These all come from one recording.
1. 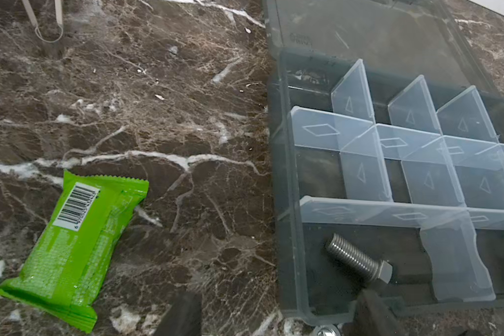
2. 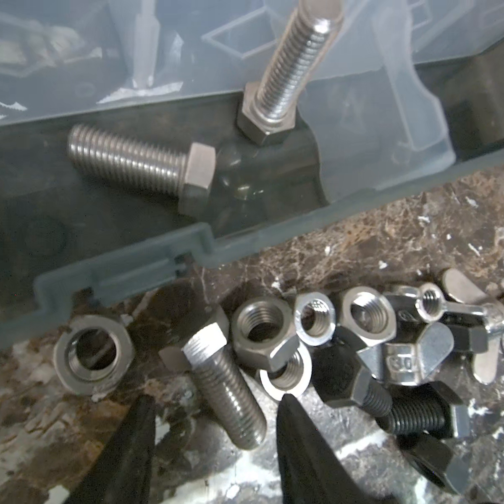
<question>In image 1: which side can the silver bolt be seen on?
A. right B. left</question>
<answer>A.</answer>
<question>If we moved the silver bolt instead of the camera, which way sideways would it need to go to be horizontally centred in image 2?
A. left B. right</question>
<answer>B.</answer>
